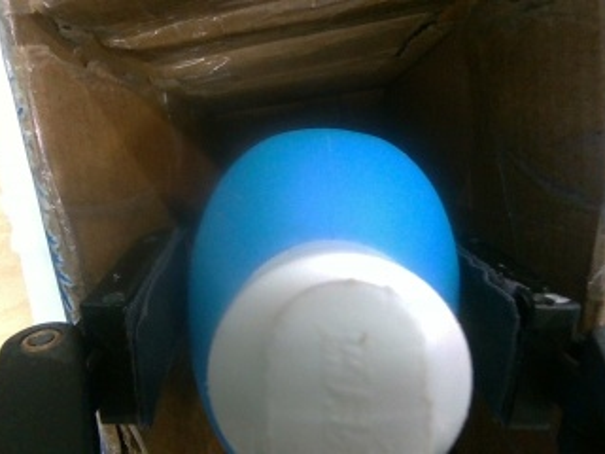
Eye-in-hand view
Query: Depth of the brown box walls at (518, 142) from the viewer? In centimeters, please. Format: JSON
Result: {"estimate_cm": 9.9}
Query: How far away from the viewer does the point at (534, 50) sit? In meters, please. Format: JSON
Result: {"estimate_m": 0.090}
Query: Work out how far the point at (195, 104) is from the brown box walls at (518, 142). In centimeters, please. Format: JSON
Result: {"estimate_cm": 12.8}
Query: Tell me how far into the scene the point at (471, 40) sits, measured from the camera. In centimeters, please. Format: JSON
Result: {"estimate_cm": 11.5}
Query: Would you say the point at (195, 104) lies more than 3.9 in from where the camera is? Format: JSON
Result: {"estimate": true}
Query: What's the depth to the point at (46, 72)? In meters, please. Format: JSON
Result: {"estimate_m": 0.073}
